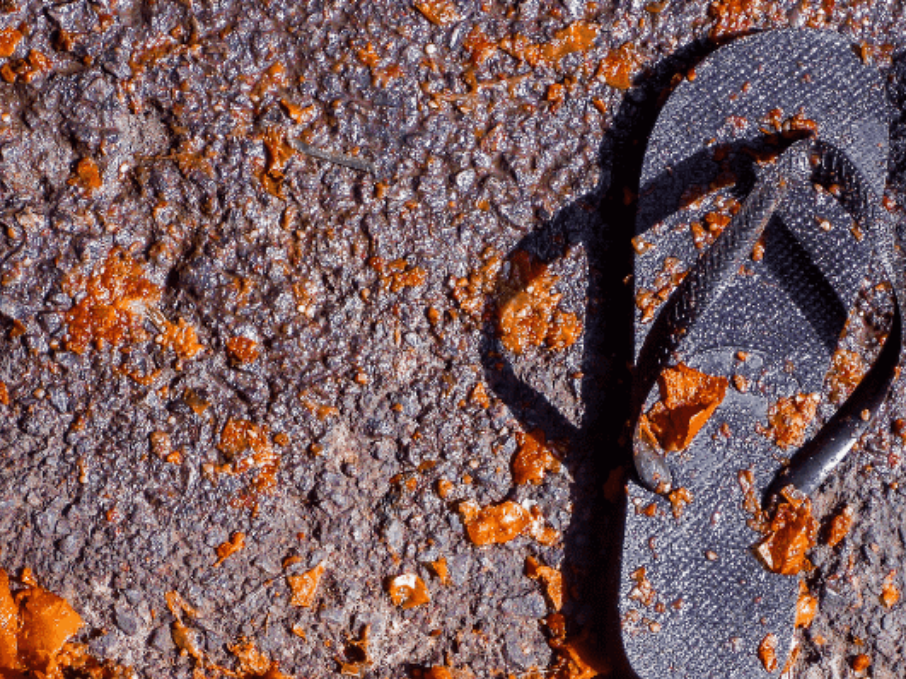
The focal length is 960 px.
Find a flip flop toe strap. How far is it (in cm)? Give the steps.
Pixel: (838, 282)
Endpoints: (766, 497), (828, 142)
Size in pixels = sqrt((828 - 766)^2 + (497 - 142)^2) = 360 px
Real size ≈ 13.9 cm
Distance from the camera = focal length * real size / size in pixels = 960 * 13.9 / 360 = 37.1 cm
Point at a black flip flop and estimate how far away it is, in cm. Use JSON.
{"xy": [748, 352], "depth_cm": 38.2}
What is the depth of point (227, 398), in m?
0.383
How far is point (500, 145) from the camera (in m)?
0.384
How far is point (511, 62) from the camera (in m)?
0.382
